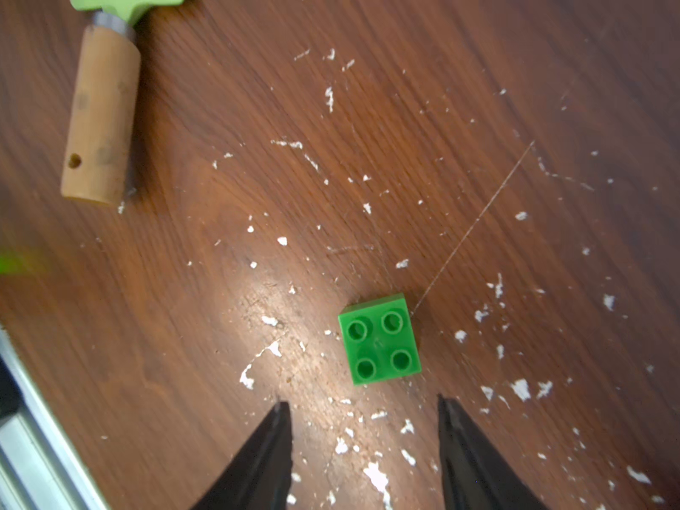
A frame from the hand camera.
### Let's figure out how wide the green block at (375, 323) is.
about 3.1 centimeters

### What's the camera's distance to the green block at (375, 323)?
about 12.9 centimeters

